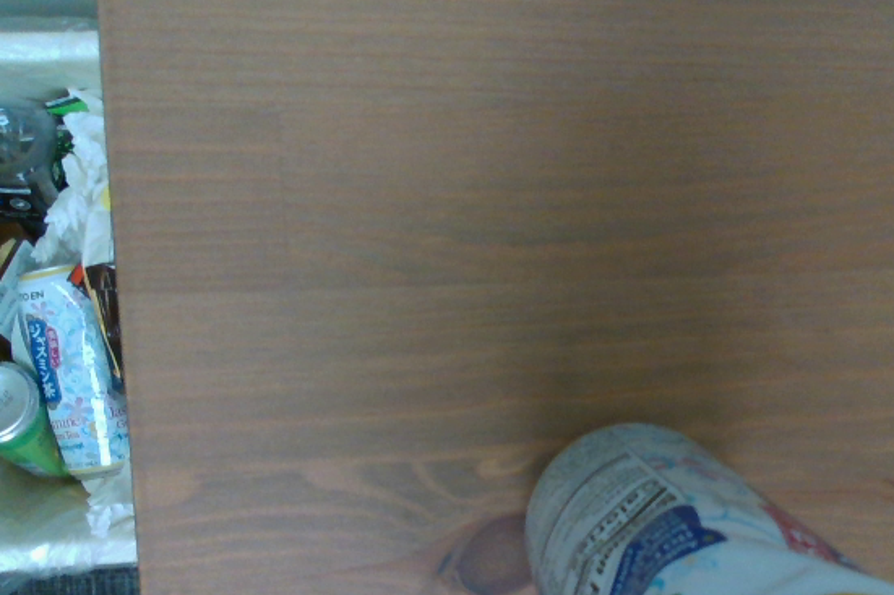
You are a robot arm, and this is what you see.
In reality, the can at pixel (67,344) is 0.048m wide.
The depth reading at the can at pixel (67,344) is 0.656m.
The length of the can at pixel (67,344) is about 0.141m.
